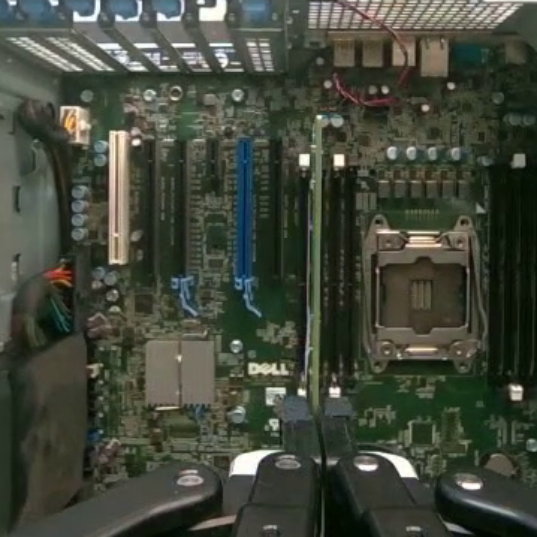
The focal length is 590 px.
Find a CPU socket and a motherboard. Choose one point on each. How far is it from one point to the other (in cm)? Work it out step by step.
CPU socket: at (424, 308), depth ≈ 38.5 cm
Motherboard: at (247, 174), depth ≈ 38.2 cm
Gap across the image ≈ 14.5 cm
Depth gap = 38.5 - 38.2 = 0.3 cm
Total distance = sqrt(gap across the image^2 + depth gap^2) = sqrt(14.5^2 + 0.3^2) = 14.5 cm
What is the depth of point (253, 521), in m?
0.080
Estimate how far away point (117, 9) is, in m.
0.272
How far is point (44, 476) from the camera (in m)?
0.305
